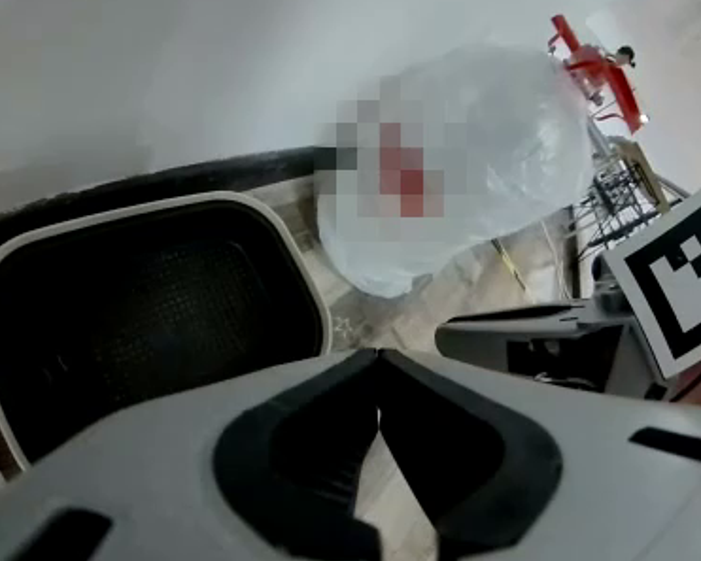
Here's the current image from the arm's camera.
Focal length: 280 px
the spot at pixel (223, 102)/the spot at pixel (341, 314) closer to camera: spot at pixel (223, 102)
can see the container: Yes
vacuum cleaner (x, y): Not visible
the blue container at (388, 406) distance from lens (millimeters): No blue container in view
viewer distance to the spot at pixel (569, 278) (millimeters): 1512
